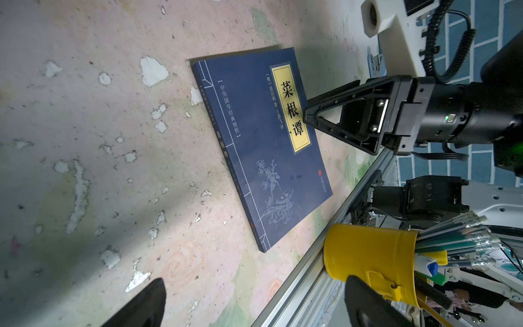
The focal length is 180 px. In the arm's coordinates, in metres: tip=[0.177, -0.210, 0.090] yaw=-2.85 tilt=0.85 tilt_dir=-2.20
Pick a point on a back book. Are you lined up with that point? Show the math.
Back book: at (251, 86)
Spot straight below the gripper: (186, 245)
Offset right in the image ≈ 0.060 m
Offset up in the image ≈ 0.138 m
Image right, in the arm's axes = (cos(yaw), sin(yaw)) = (cos(-2.85), sin(-2.85)) = (-0.958, -0.287)
Image up, in the arm's axes = (-sin(yaw), cos(yaw)) = (0.287, -0.958)
Move = offset right · image right + offset up · image up = 0.060 · (-0.958, -0.287) + 0.138 · (0.287, -0.958) = (-0.018, -0.149) m
Target = tip + move = (0.177, -0.210) + (-0.018, -0.149) = (0.159, -0.359) m
Distance to move = √((-0.018)² + (-0.149)²) = 0.150 m
Lined up (within 0.02 m)? 0.150 ≥ 0.02, so no
